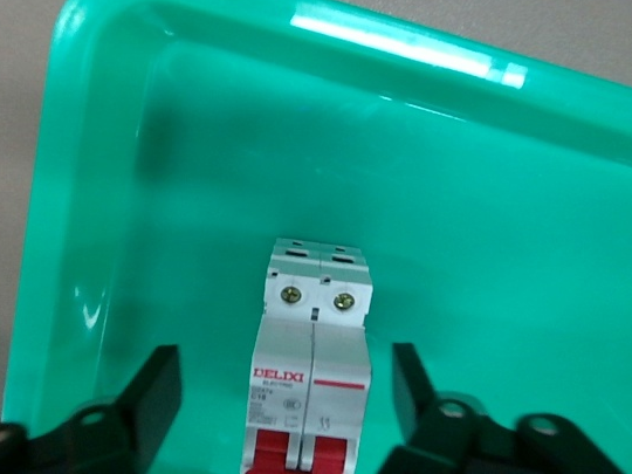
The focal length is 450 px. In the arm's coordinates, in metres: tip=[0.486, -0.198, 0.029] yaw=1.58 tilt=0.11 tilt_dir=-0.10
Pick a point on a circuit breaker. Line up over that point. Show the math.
Circuit breaker: at (313, 370)
Going straight down, the gripper lands at: (285, 359)
Gap right in the picture ≈ 0.011 m
Gap up in the picture ≈ 0.015 m (measured parallel to the ground, though from here the point appears below the landing spot)
Picture right, in the arm's axes = (cos(yaw), sin(yaw)) = (cos(1.58), sin(1.58)) = (-0.009, 1.000)
Picture up, in the arm's axes = (-sin(yaw), cos(yaw)) = (-1.000, -0.009)
Move = gap right × picture right + gap up × picture up = 0.011 × (-0.009, 1.000) + 0.015 × (-1.000, -0.009) = (-0.015, 0.011) m
Target = tip + move = (0.486, -0.198) + (-0.015, 0.011) = (0.471, -0.187) m
Distance to move = √((-0.015)² + 0.011²) = 0.019 m
Lined up already (within 0.02 m)? 0.019 < 0.02, so yes
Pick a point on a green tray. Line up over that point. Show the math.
Green tray: at (91, 146)
Going straight down, the gripper lands at: (285, 359)
Gap right in the picture ≈ -0.066 m
Gap up in the picture ≈ 0.078 m
Picture right, in the arm's axes = (cos(yaw), sin(yaw)) = (cos(1.58), sin(1.58)) = (-0.009, 1.000)
Picture up, in the arm's axes = (-sin(yaw), cos(yaw)) = (-1.000, -0.009)
Move = gap right × picture right + gap up × picture up = -0.066 × (-0.009, 1.000) + 0.078 × (-1.000, -0.009) = (-0.077, -0.067) m
Target = tip + move = (0.486, -0.198) + (-0.077, -0.067) = (0.409, -0.265) m
Distance to move = √((-0.077)² + (-0.067)²) = 0.102 m
Lined up already (within 0.02 m)? 0.102 ≥ 0.02, so no
